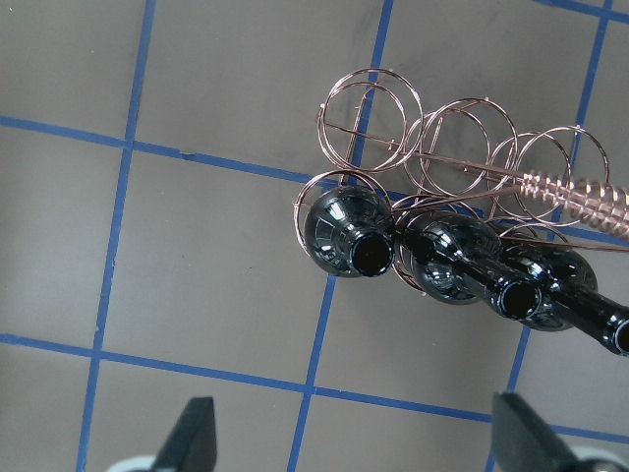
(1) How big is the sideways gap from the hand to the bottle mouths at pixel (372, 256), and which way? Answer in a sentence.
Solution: Measured sideways from the fingers, the position of the bottle mouths at pixel (372, 256) is 19 mm to the right.
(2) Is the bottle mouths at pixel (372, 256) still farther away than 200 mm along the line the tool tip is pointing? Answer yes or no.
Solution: No.
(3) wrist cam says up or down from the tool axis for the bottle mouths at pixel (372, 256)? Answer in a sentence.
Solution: For the fingers to point right at the bottle mouths at pixel (372, 256), the wrist-cam view says move up.
